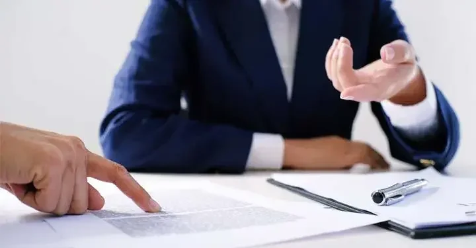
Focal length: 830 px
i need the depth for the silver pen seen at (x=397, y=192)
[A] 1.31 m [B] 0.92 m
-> A
